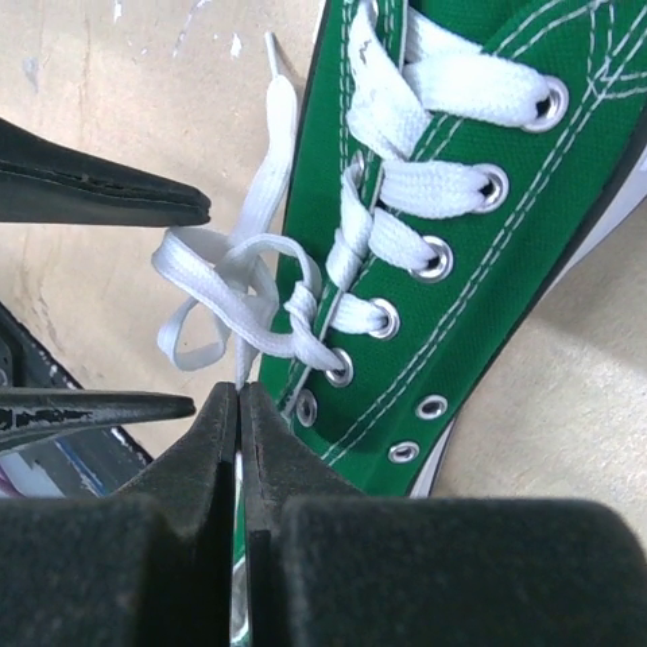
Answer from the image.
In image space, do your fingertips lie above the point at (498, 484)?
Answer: Yes.
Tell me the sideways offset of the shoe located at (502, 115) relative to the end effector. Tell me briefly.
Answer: For the shoe located at (502, 115): 4.7cm to the right.
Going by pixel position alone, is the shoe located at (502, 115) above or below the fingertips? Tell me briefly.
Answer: In the picture, the shoe located at (502, 115) is above the fingertips.
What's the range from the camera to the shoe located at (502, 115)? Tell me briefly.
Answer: That's 10.3cm.
